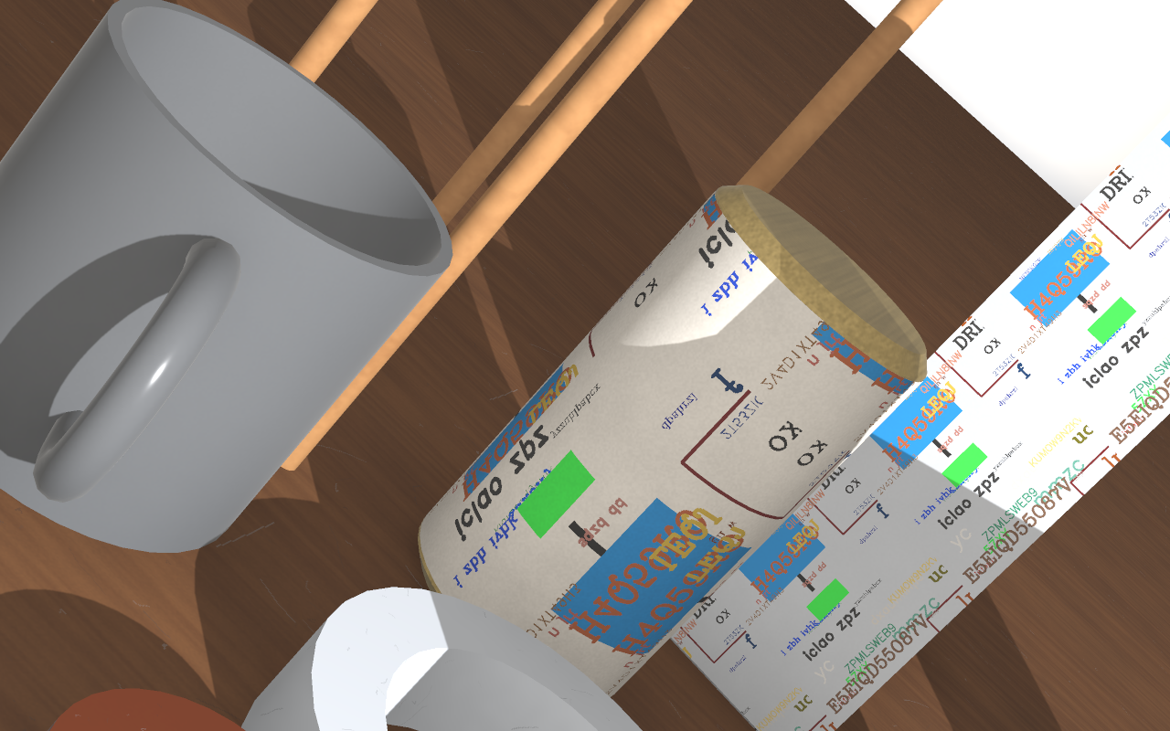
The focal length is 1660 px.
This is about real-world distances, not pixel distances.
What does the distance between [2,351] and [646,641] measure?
167 millimetres

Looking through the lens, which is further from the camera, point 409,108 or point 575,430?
point 409,108

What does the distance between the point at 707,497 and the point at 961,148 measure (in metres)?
2.914

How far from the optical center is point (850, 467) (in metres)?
0.461

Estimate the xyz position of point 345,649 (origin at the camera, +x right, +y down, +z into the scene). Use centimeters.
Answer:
(-4.5, 5.4, 31.4)

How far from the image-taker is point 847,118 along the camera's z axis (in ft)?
6.809

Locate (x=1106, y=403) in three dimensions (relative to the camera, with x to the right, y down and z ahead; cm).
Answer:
(13.6, 1.0, 43.5)

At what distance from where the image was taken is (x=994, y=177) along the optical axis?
3180 mm

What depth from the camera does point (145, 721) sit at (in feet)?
0.876

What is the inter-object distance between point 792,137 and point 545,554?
0.127m

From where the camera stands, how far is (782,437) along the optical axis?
372 mm

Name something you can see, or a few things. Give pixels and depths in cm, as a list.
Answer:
- mug (160, 211): 30.1 cm

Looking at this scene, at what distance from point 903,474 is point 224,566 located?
0.193 m

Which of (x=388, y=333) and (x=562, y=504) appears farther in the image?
(x=562, y=504)

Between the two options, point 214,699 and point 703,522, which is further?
point 703,522

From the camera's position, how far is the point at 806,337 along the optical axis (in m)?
0.363

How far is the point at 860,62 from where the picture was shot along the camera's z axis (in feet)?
1.378

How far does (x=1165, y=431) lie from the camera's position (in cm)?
182.7
